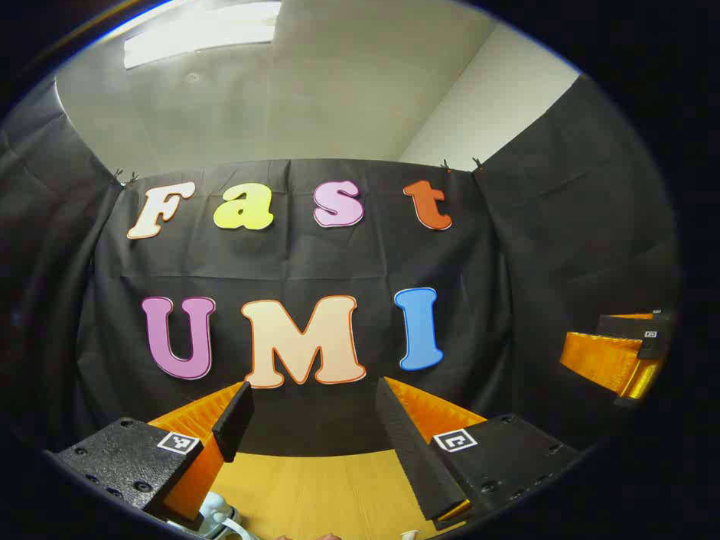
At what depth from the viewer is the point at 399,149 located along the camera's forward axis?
2.475 meters

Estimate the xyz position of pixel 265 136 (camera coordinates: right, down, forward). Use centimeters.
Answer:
(-88.9, -156.7, 201.3)

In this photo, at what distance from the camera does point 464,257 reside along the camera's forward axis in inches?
33.99

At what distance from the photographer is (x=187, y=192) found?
77.8 cm

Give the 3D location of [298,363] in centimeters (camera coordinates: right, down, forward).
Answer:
(-16.2, 29.7, 61.8)

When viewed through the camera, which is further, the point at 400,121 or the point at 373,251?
the point at 400,121

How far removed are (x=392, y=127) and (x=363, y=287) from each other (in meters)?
2.250

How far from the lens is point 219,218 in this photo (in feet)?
2.499

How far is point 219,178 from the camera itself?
0.841 metres

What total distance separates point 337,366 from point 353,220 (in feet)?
1.842

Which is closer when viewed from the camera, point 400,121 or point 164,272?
point 164,272

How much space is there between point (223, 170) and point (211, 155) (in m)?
1.817

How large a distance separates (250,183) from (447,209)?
32.22 inches

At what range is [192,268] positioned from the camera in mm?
661

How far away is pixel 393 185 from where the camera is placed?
984mm

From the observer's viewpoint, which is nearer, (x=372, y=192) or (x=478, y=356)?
(x=478, y=356)

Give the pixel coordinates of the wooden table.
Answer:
(323, 492)

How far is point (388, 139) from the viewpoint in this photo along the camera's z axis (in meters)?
2.317
